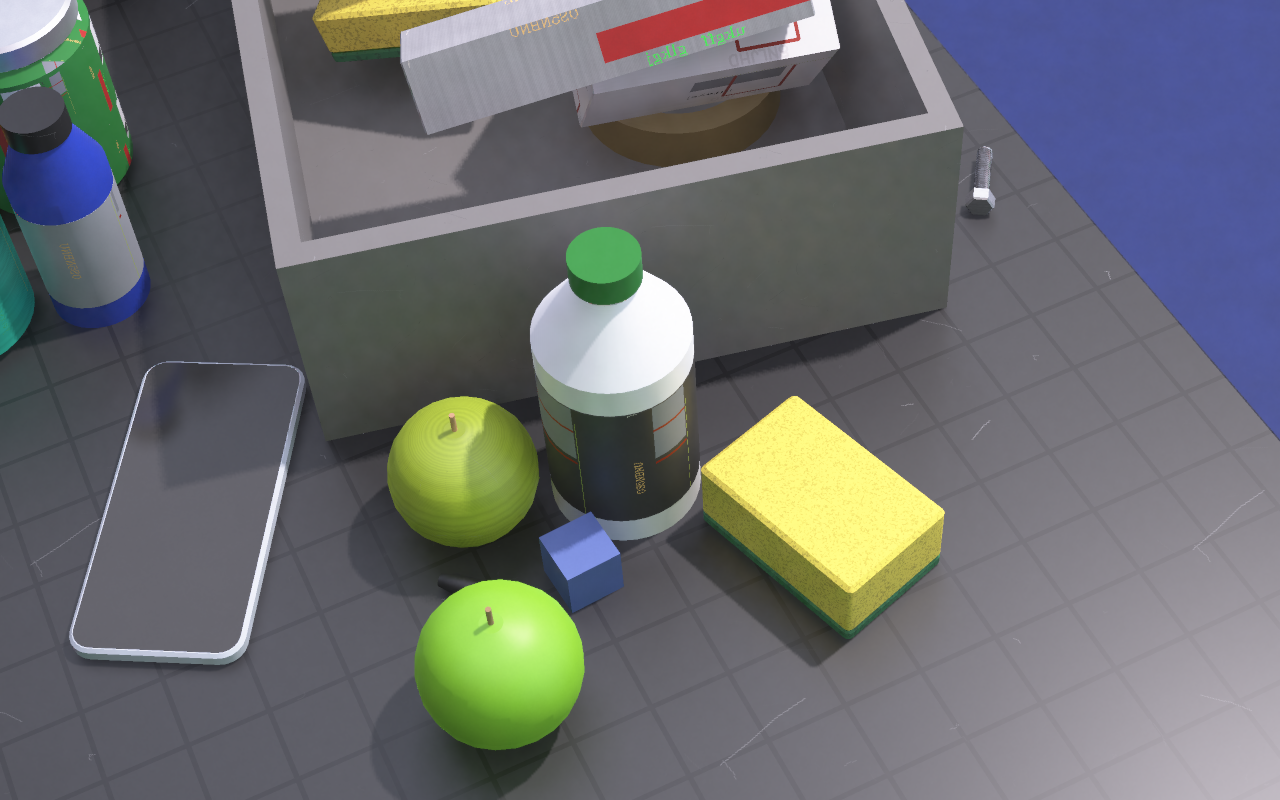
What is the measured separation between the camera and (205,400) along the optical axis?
0.970 meters

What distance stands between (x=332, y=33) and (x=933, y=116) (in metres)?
0.328

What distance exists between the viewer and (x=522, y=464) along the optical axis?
89.0 cm

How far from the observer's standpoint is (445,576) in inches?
35.53

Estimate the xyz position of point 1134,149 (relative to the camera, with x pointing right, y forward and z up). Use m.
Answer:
(0.502, 2.112, 0.255)

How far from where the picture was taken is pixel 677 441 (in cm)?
88.0

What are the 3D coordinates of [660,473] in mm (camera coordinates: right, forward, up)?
(9, 887, -31)

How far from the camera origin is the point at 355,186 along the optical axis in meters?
1.058

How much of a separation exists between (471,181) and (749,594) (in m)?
0.284

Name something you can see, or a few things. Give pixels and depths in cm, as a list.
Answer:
- bottle (70, 212): 95.1 cm

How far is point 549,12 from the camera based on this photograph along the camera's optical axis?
930 mm

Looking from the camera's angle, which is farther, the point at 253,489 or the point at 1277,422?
the point at 1277,422

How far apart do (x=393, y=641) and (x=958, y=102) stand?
0.416 m

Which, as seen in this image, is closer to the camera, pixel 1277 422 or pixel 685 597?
pixel 685 597

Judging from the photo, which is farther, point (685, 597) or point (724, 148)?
point (724, 148)

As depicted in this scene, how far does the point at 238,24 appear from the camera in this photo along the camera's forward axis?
3.161 ft

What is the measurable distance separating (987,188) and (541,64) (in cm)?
23.9

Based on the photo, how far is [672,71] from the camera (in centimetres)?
96.8
